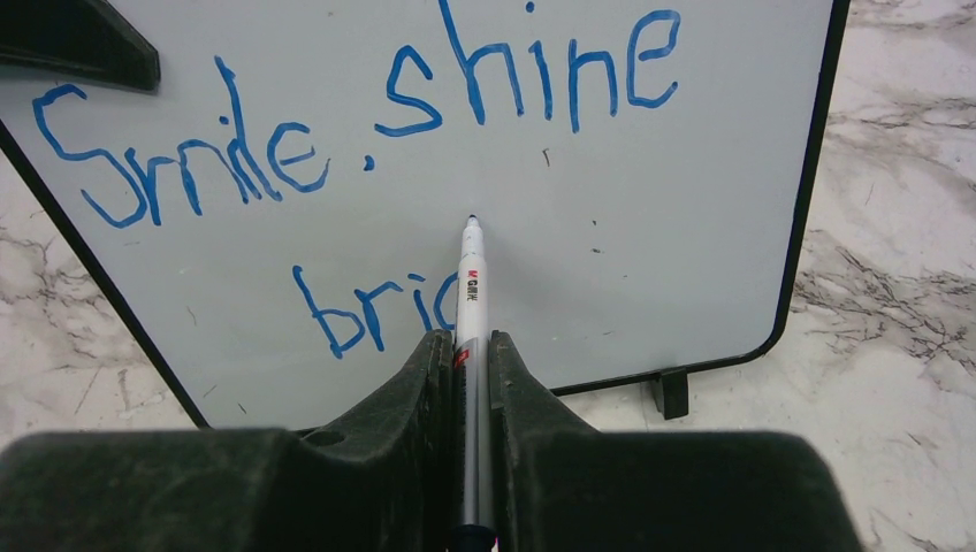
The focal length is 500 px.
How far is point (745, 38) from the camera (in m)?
0.173
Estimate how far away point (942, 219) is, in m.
0.310
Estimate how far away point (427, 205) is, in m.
0.197
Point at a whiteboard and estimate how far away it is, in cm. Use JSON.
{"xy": [266, 190], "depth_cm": 18.9}
